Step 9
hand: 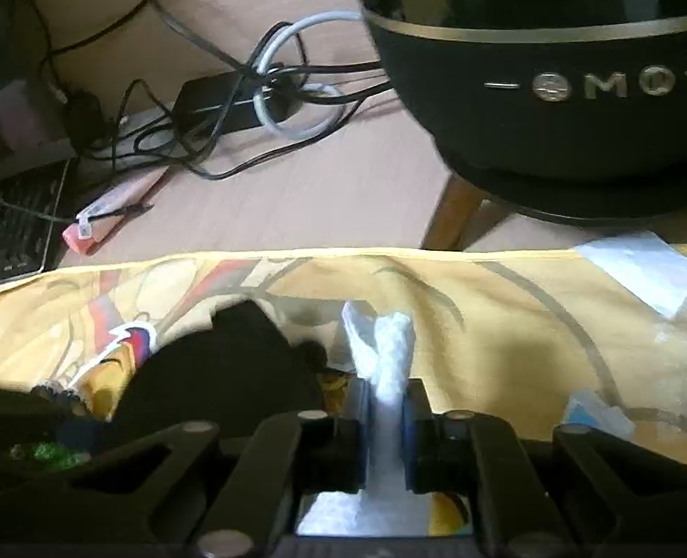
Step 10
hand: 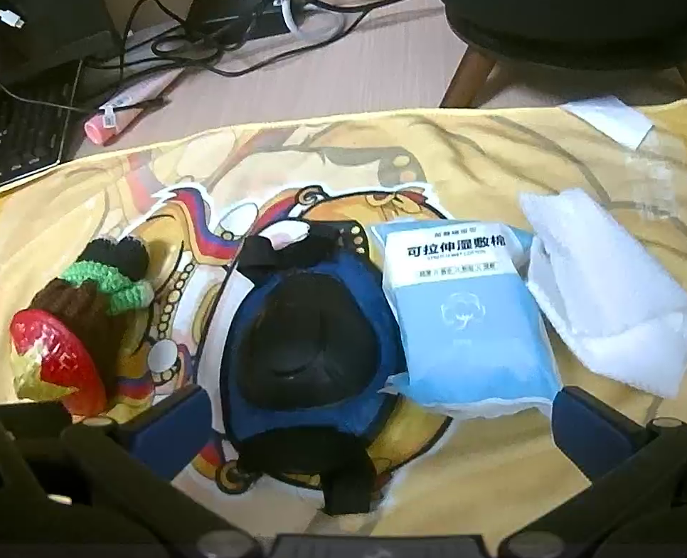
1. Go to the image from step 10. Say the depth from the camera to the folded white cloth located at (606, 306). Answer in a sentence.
It's 22.9 centimetres away.
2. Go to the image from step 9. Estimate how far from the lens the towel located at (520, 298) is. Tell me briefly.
Roughly 25.2 centimetres.
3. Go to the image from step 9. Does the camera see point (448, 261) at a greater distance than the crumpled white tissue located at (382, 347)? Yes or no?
Yes
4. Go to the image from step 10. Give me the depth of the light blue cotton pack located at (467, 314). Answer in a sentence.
It's 21.8 centimetres away.
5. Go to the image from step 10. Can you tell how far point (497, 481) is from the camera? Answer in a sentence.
That's 21.6 centimetres.
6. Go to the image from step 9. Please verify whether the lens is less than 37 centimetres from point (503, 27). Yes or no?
Yes
